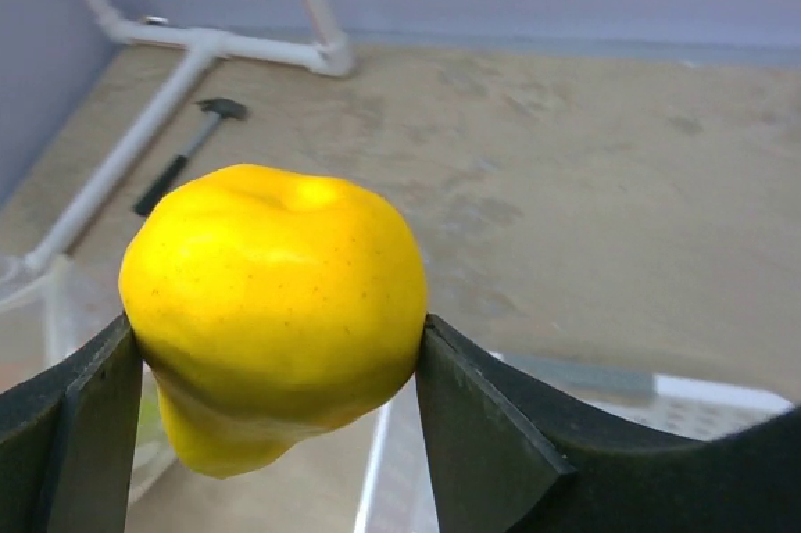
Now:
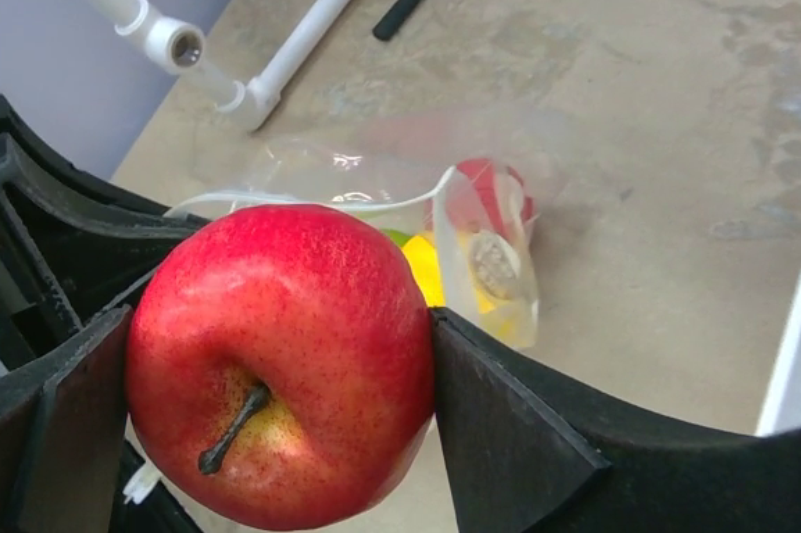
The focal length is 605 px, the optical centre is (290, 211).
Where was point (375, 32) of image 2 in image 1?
[136, 209]
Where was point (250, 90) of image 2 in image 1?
[25, 264]
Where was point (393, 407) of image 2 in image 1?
moved
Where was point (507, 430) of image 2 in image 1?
on the gripper
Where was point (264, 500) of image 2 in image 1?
out of view
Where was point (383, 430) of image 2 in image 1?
moved
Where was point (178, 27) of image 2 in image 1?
out of view
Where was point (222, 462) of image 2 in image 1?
moved
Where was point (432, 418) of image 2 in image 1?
on the gripper
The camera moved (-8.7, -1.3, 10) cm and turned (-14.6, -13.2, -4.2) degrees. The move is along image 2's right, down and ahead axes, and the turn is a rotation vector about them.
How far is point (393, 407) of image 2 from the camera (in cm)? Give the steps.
In image 1: it moved, so can't triangulate
Estimated depth ~ 11.9 cm
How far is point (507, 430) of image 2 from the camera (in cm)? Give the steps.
In image 1: it moves with the camera, so can't triangulate
Estimated depth ~ 8.5 cm
